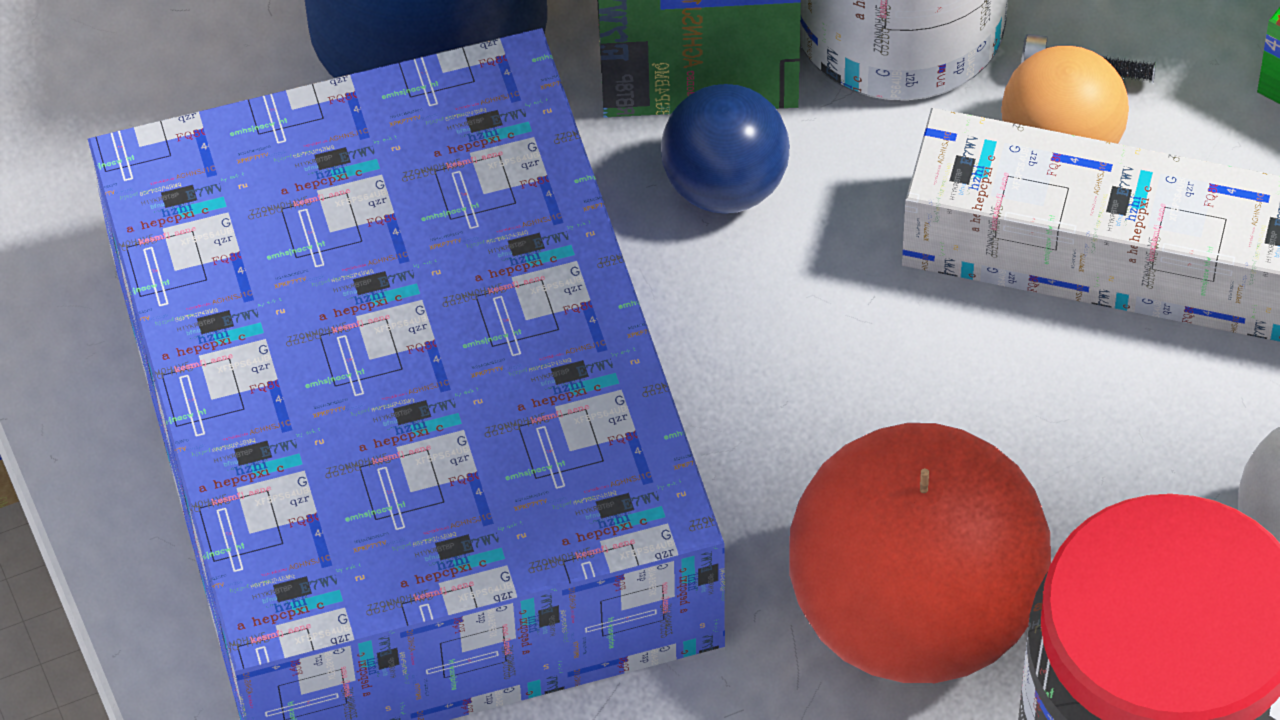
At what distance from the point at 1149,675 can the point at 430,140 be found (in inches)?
13.03

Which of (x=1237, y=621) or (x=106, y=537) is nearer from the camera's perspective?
(x=1237, y=621)

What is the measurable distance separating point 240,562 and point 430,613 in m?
0.061

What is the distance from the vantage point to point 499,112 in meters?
1.437

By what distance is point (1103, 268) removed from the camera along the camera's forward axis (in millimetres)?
1451

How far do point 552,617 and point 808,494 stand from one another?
0.088m

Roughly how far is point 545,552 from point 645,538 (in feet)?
0.101

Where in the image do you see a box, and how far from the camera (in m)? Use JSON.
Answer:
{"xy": [409, 392], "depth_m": 1.378}

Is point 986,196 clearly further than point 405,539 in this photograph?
Yes

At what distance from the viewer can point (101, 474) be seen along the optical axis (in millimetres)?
1442

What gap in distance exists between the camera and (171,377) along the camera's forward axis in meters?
1.383

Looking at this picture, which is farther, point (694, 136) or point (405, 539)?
point (694, 136)

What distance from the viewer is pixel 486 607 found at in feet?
4.389

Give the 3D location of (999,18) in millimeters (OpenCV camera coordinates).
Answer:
(123, -117, 1508)

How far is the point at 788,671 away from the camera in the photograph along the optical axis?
54.98 inches

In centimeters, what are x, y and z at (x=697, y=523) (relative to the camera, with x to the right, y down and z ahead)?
(1.8, 5.0, 135.0)

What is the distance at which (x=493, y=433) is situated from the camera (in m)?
1.369

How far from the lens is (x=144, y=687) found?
4.585 feet
